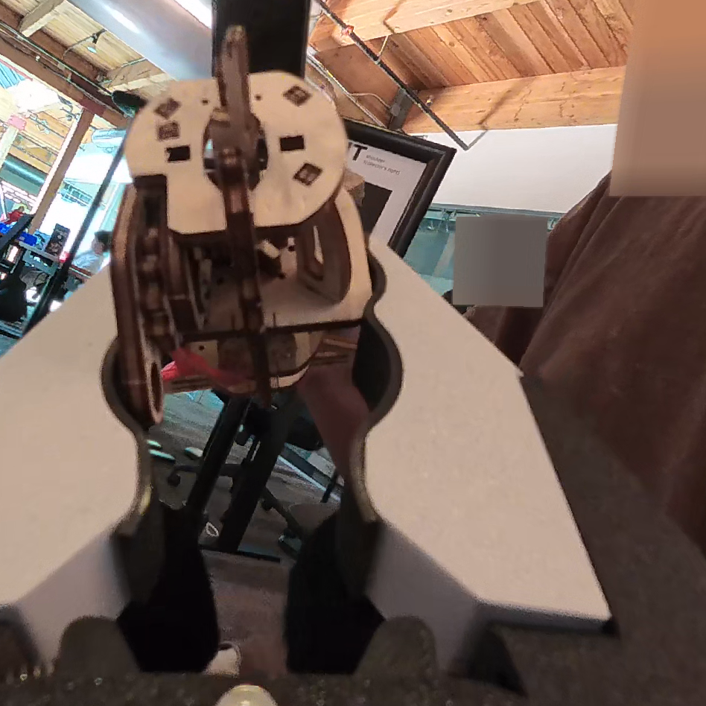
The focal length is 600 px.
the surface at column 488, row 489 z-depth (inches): 3.2
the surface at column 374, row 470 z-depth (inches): 3.2
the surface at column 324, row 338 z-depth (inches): 4.7
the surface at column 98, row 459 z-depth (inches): 3.0
